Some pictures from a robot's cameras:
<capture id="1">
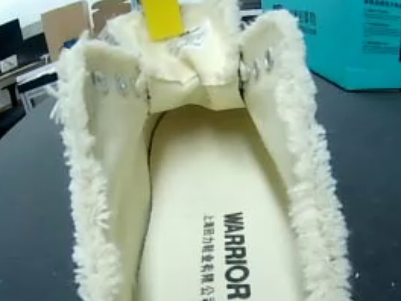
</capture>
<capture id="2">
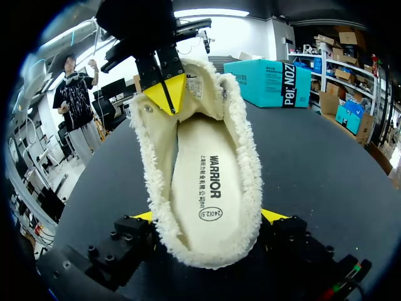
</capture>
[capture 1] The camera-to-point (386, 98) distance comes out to 0.327 m.
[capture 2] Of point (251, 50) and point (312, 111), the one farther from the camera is point (251, 50).
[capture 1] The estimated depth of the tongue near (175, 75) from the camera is 0.161 m.
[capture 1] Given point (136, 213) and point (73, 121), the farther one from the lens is point (136, 213).
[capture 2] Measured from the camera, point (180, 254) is 0.053 m away.
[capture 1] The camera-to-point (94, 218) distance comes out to 0.085 m.
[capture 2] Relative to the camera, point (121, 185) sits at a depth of 0.153 m.
